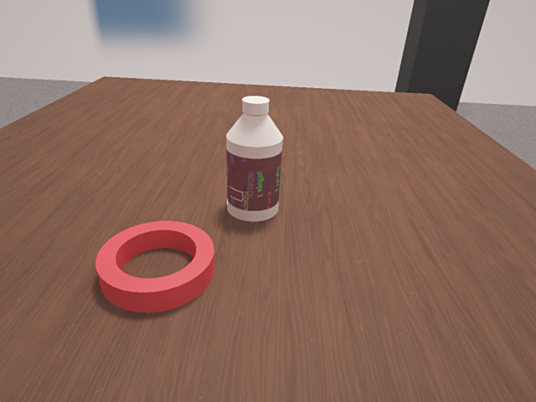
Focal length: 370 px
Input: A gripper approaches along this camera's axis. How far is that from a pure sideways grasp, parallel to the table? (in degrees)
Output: 30
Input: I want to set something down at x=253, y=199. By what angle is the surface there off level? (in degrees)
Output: 90
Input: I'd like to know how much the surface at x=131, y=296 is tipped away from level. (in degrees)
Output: 90
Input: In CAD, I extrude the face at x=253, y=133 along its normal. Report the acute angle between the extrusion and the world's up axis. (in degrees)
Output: 54
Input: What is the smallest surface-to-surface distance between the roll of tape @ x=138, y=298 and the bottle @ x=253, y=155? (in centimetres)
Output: 7
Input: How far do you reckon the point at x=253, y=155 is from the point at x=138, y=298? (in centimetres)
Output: 19
